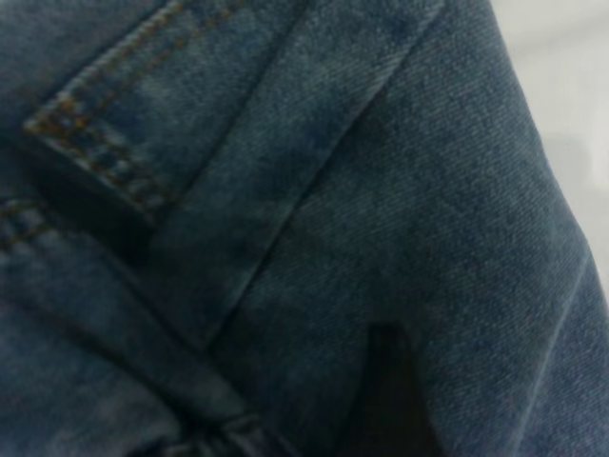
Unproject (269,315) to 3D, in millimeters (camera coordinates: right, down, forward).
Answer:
(-9, 18, 127)

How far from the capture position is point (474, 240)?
0.126 m

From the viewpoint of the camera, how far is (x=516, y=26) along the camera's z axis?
164 millimetres

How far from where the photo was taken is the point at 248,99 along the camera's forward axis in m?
0.131

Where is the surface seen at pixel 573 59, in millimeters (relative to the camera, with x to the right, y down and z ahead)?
(76, -51, 169)

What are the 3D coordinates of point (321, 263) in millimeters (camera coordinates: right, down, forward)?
(2, 6, 128)

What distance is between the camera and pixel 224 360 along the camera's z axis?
125 mm

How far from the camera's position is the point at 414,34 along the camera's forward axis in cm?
12.9

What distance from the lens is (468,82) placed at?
129 mm

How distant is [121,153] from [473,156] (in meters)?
0.077

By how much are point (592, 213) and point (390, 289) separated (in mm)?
93

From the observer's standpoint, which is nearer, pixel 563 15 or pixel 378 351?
pixel 378 351

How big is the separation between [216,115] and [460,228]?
0.060m

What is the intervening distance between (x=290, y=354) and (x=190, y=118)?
0.057 meters

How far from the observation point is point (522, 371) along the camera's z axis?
126mm

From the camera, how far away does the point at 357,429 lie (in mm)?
85

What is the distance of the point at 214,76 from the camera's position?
13.1 cm

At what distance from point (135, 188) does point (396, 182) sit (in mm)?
57

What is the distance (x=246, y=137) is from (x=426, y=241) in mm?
46
